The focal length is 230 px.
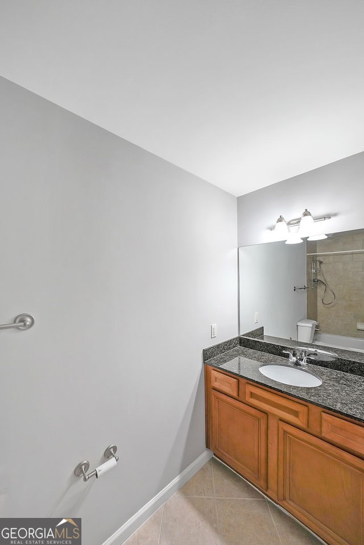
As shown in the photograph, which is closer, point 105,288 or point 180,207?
point 105,288

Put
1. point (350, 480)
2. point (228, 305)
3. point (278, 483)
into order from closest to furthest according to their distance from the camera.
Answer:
point (350, 480) < point (278, 483) < point (228, 305)

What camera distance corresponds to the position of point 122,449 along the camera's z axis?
4.48 feet

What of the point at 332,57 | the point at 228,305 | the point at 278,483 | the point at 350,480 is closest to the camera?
the point at 332,57

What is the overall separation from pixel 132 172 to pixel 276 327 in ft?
5.73

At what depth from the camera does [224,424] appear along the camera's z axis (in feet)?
5.97

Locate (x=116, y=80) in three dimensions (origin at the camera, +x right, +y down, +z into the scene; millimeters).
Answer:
(-290, -854, 1020)

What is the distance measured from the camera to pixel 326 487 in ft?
4.17

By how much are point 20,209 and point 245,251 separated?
1.84 m

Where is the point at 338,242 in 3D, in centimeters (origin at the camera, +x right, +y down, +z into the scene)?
(116, -22, 171)

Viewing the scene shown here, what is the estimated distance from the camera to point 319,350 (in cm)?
180

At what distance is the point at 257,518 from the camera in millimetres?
1488

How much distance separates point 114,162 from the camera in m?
1.36

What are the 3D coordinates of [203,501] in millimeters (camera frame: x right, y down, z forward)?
(153, 1604, 1602)

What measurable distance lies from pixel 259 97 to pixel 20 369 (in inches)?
66.7

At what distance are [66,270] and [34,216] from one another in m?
0.29

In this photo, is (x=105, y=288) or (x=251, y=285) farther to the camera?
(x=251, y=285)

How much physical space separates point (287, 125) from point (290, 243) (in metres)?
0.92

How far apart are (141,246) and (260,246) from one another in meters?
1.21

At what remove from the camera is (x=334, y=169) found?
170 centimetres

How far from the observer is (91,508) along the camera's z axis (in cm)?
122

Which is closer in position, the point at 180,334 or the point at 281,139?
the point at 281,139

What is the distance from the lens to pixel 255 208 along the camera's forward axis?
218cm
